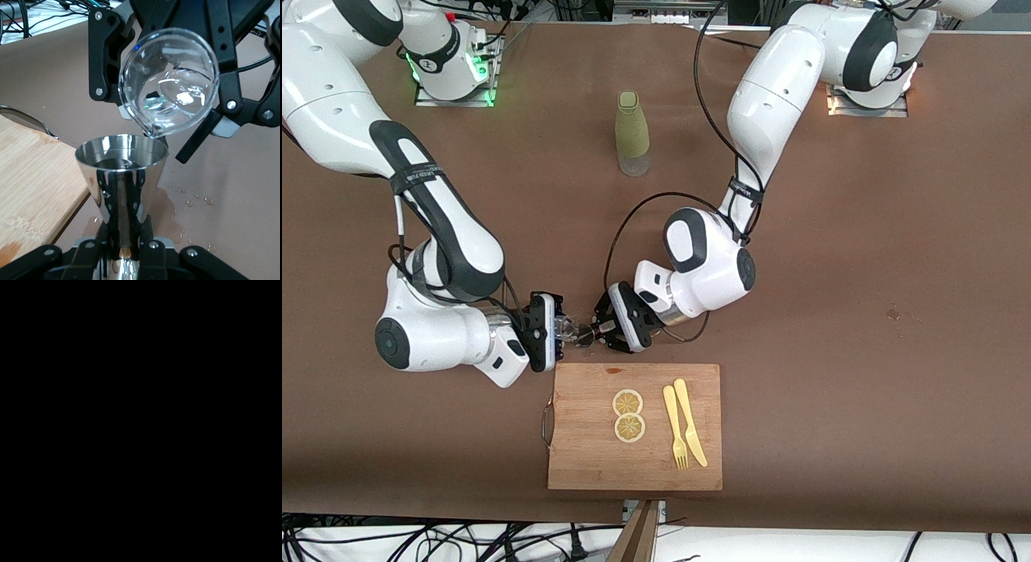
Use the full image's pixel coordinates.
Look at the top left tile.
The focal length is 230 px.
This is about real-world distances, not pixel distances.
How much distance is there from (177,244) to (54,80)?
0.976ft

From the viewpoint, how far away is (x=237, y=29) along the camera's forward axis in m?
0.133

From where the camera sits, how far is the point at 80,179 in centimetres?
21.8

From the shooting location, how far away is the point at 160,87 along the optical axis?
0.134 meters

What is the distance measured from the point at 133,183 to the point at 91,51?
10.2 centimetres

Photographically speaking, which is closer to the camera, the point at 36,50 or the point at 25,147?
the point at 25,147

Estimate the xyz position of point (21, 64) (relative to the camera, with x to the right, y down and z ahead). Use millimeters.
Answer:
(-195, -124, 370)

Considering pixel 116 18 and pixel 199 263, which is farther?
pixel 116 18

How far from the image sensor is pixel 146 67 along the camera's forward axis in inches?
5.17

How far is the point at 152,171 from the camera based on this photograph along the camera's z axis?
9.8 cm

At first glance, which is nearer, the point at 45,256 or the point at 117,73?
the point at 45,256

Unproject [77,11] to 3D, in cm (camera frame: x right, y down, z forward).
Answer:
(-18.0, -36.7, 64.8)

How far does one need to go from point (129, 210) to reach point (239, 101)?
0.295ft

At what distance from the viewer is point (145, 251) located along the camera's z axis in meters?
0.110

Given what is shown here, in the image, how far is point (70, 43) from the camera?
47.2cm

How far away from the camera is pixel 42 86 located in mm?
341

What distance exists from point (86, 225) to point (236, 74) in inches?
6.78
